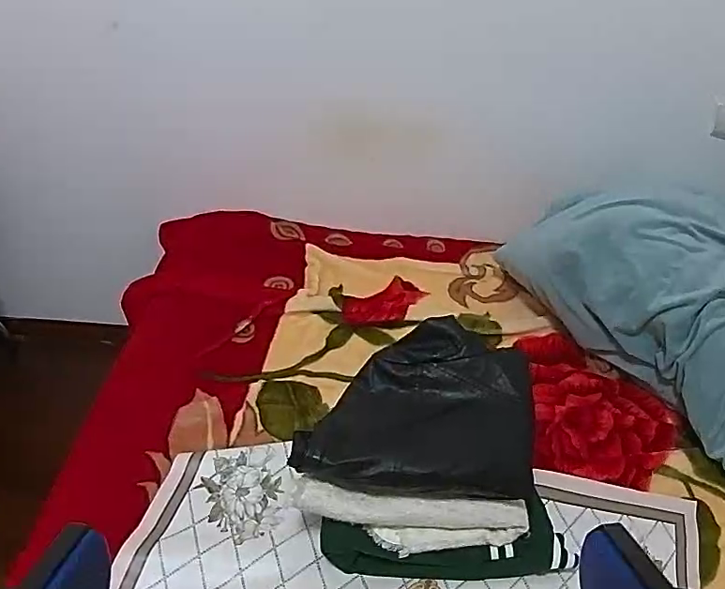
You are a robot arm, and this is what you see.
1. Is the point at column 649, row 474 nearer the camera than the point at column 418, row 294, or is it the reverse?
A) the point at column 649, row 474
B) the point at column 418, row 294
A)
2. Quick one: depth of the point at column 459, row 98?
A) 4.534 m
B) 2.300 m
C) 1.167 m
D) 0.592 m
C)
3. How far away does the point at column 208, row 33 sit from the point where this was shot?
A) 1.085 m
B) 1.669 m
A)
